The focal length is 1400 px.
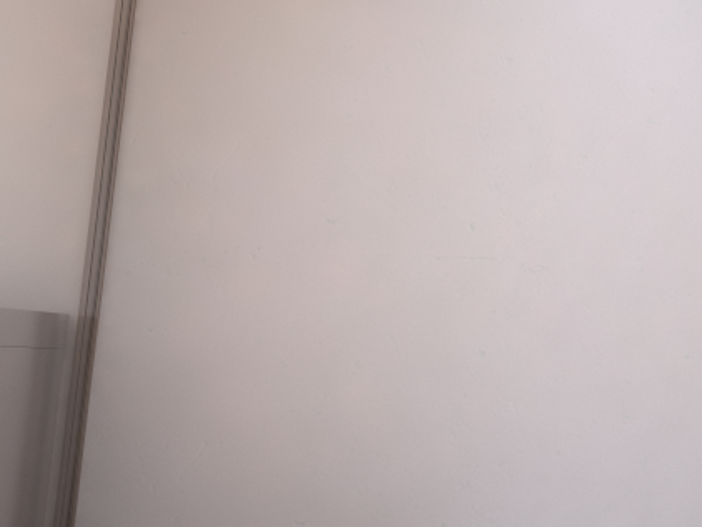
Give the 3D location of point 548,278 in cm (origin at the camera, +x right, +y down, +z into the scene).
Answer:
(56, 4, 420)

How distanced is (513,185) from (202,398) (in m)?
1.07

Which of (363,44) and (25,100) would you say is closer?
(25,100)

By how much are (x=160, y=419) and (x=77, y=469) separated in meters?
0.26

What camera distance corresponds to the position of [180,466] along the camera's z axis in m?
4.44

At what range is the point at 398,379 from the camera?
4293 mm

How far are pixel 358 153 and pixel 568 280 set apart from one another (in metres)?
0.73

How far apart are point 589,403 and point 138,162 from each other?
1.50 meters

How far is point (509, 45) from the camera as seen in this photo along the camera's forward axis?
14.1 ft

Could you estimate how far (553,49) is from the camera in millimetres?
4255

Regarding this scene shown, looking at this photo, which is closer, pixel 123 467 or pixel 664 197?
pixel 664 197

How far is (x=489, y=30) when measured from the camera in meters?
4.31

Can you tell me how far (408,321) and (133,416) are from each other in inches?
32.0

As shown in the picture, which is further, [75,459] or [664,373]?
[75,459]

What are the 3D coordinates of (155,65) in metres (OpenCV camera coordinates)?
(-0.54, -0.58, 4.57)

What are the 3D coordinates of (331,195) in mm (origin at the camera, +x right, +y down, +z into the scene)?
(-48, -201, 4393)

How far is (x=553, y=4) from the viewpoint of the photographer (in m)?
4.27

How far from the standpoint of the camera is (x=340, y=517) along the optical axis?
430cm

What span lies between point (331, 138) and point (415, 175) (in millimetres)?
268

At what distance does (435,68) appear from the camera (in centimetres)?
435

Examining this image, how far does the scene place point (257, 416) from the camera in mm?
4393
